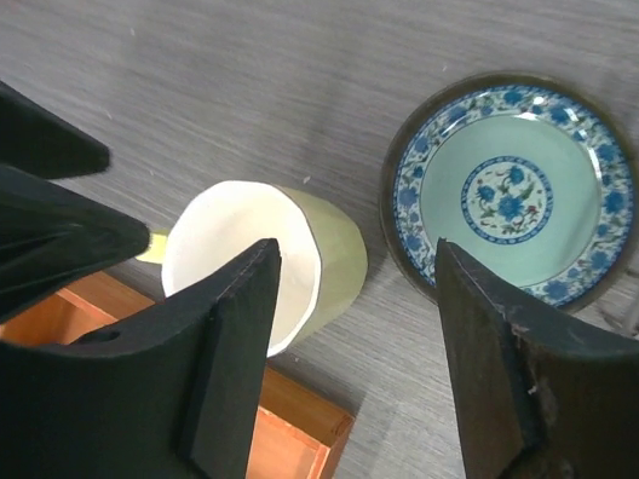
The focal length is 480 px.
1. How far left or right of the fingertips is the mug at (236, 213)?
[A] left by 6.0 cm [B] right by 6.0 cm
A
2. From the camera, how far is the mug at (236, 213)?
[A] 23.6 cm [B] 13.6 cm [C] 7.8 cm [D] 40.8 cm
A
